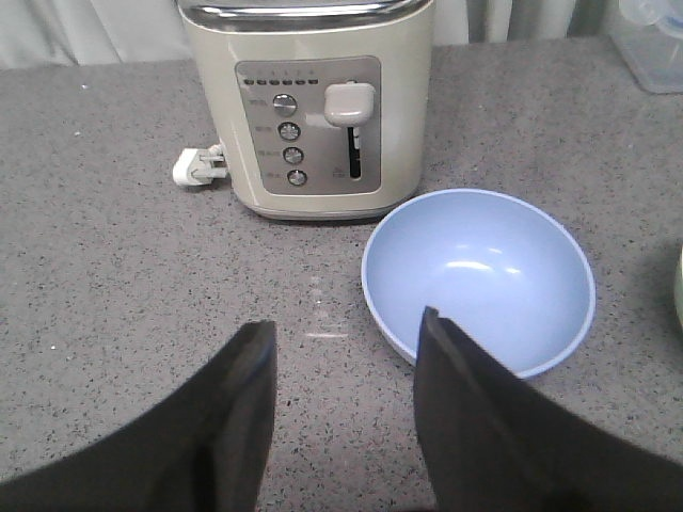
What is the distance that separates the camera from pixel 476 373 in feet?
0.29

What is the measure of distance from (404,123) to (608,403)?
0.21 m

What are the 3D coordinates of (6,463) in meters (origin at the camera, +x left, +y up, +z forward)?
(0.198, -0.136, 0.310)

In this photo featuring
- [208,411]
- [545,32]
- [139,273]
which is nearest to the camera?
[208,411]

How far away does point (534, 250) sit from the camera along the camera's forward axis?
0.34 metres

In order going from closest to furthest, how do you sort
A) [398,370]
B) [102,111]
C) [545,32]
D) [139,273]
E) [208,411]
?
[208,411] < [398,370] < [139,273] < [102,111] < [545,32]

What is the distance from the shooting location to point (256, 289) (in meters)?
0.37

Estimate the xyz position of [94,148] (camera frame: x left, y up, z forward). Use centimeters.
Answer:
(22.6, 7.6, 48.1)

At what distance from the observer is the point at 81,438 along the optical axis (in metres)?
0.32

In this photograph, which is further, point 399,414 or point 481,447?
point 399,414

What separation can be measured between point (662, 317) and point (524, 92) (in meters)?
0.24

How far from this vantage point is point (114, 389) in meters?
0.33

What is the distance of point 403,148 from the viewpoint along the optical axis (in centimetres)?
34.4

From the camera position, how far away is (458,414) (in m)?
0.09

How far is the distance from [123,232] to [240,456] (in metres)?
0.37

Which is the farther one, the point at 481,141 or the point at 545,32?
the point at 545,32

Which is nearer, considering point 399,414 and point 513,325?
point 399,414

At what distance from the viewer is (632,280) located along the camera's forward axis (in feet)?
1.19

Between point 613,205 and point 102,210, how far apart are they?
1.324ft

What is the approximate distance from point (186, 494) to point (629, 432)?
1.007ft

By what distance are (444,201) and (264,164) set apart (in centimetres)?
12.3

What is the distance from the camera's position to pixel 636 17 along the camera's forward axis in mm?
462

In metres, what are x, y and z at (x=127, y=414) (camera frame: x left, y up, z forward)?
(0.132, -0.112, 0.324)
